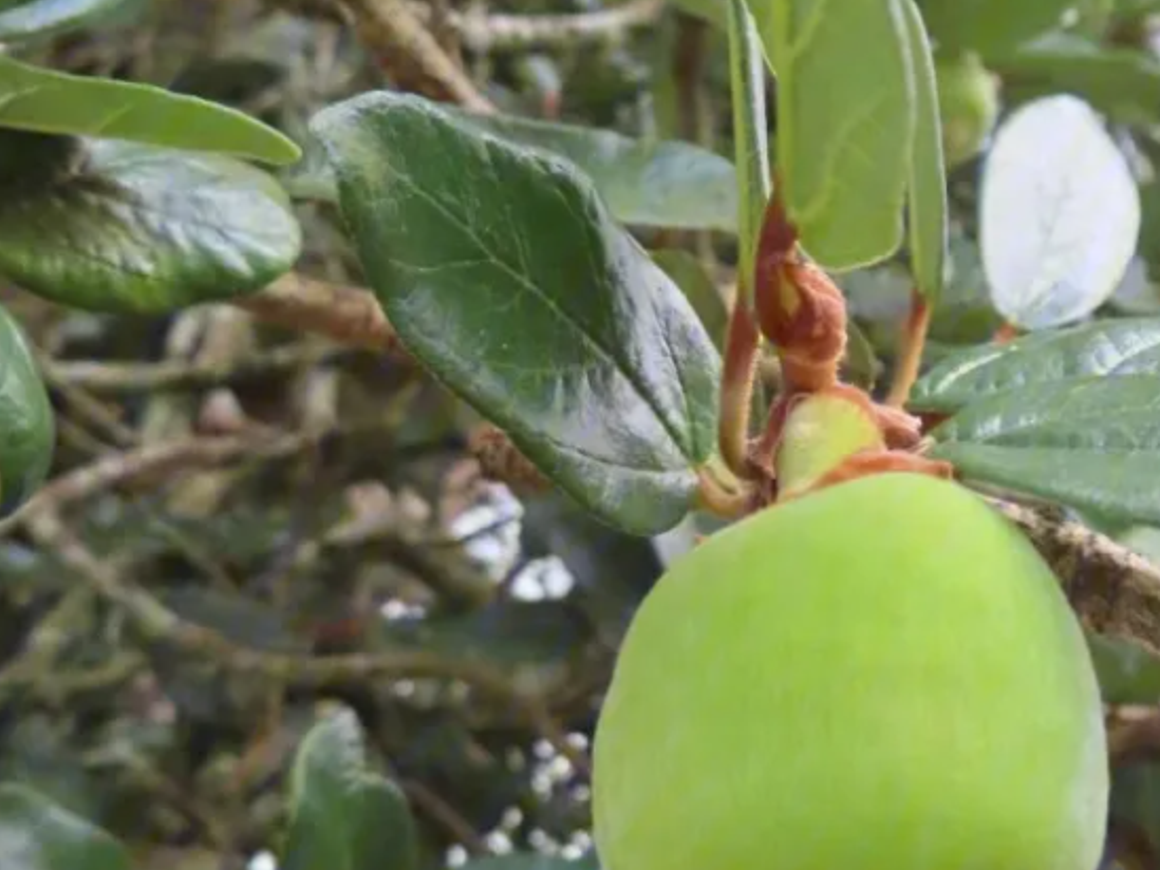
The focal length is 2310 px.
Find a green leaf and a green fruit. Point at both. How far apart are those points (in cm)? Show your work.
Green leaf: at (529, 307), depth: about 19.6 cm
Green fruit: at (850, 742), depth: about 17.6 cm
Difference in the image plane: about 4.4 cm
Depth difference = 19.6 - 17.6 = 2.0 cm
Straight-line distance = sqrt(difference in the image plane^2 + depth difference^2) = sqrt(4.4^2 + 2.0^2) = 4.8 cm
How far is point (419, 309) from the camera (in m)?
0.19
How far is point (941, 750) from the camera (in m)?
0.18
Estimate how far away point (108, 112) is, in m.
0.21
